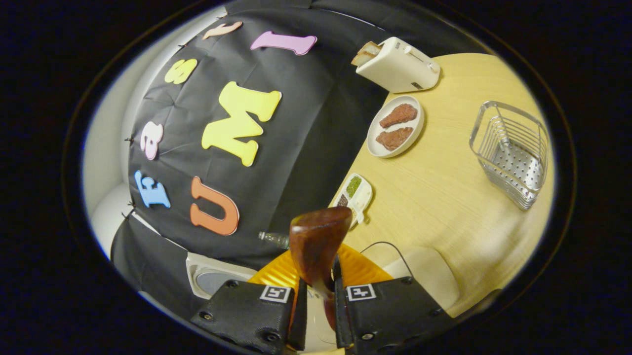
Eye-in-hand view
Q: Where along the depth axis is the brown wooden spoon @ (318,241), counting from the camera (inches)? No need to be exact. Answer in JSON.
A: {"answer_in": 3}
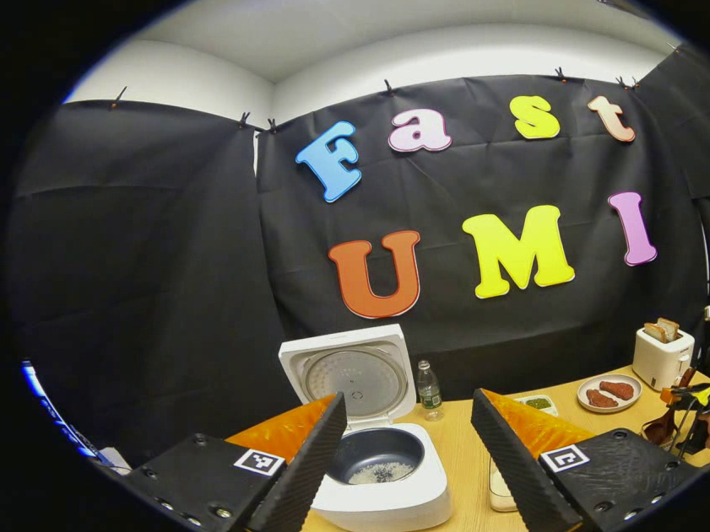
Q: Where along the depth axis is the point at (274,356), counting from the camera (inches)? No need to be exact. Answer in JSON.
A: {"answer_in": 35}
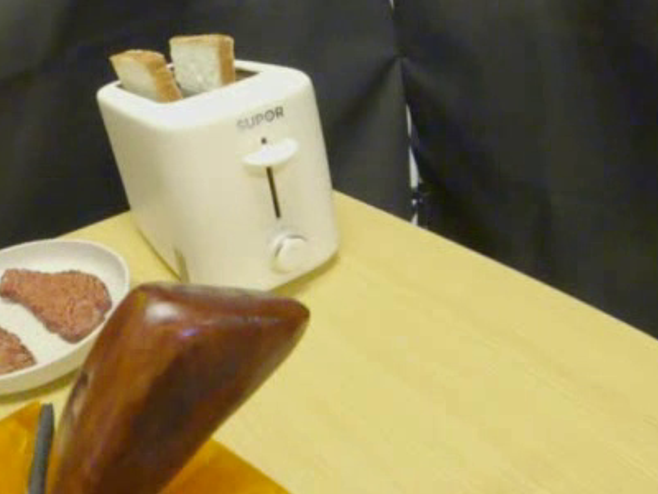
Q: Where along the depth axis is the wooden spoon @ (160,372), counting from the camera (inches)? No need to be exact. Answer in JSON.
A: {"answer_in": 3}
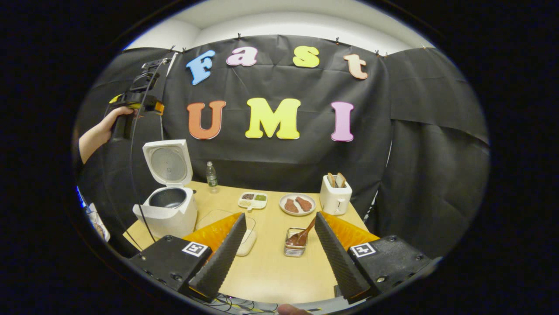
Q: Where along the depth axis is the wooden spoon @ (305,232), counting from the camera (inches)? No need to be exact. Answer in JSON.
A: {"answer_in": 16}
